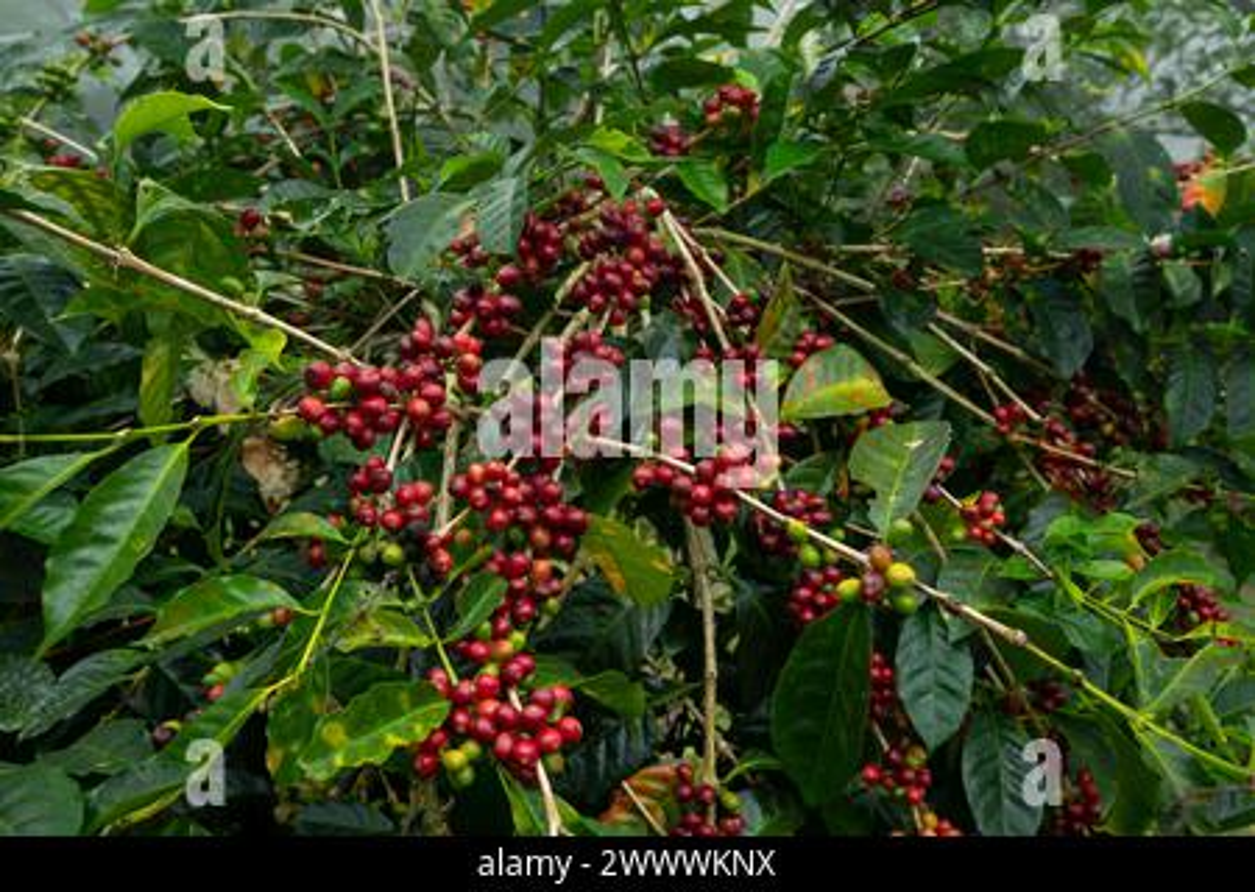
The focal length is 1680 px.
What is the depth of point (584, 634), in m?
0.91
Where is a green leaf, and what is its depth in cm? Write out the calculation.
Pixel: (110, 536)
Edges: (40, 648), (179, 444)
Apparent span = √((179 − 40)² + (648 − 444)²) = 247 px
Real span ≈ 11.0 cm
Distance = focal length × real span / apparent span = 1680 × 11.0 / 247 = 74.8 cm
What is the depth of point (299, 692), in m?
0.73
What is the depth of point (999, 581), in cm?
86.7
